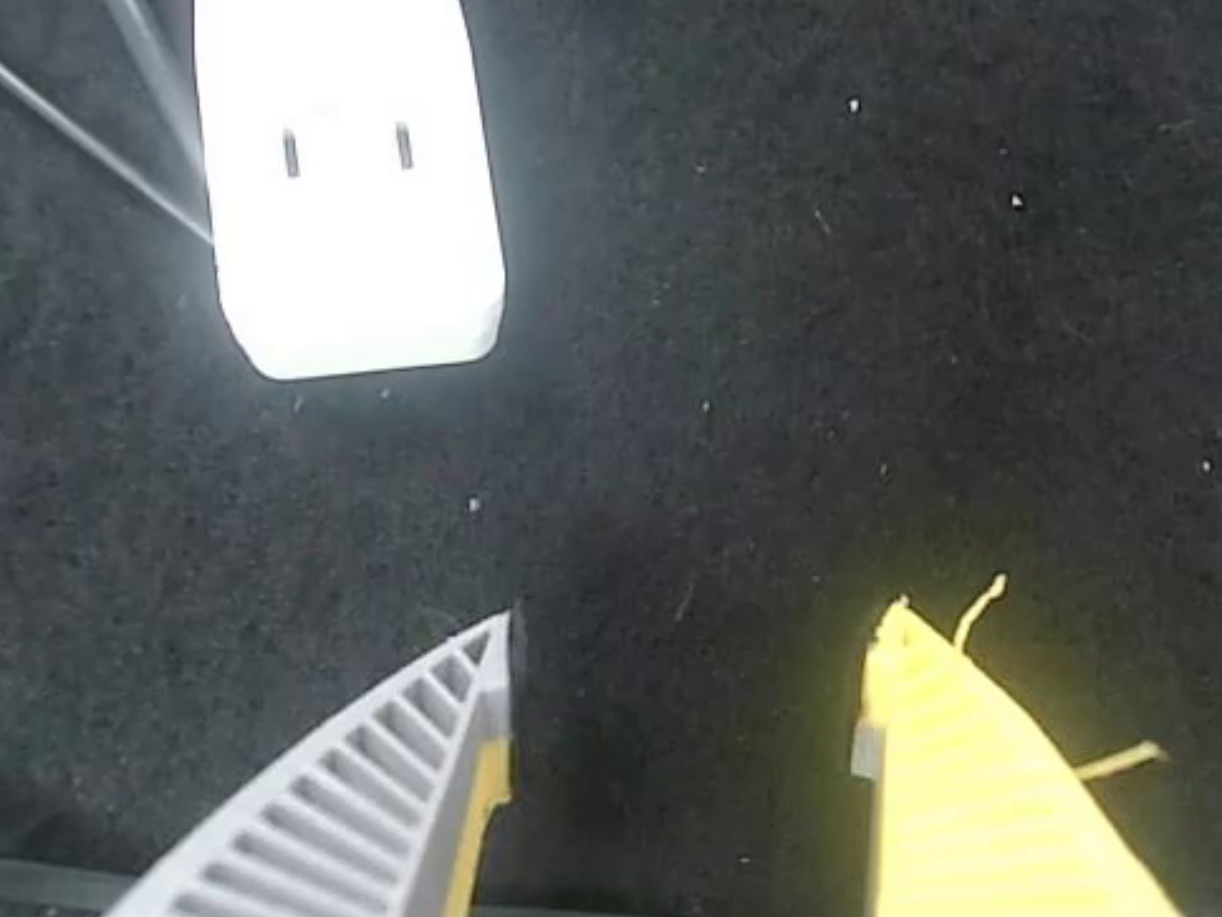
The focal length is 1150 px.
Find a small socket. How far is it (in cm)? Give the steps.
Pixel: (349, 152)
Endpoints: (204, 150), (480, 117)
Size in the image = √((480 − 204)² + (150 − 117)²) = 278 px
Physical size ≈ 3.0 cm
Depth = focal length × physical size ÷ size in the image = 1150 × 3.0 ÷ 278 = 12.4 cm
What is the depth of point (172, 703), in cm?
13.7
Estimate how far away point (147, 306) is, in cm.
14.1
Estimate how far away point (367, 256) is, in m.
0.12
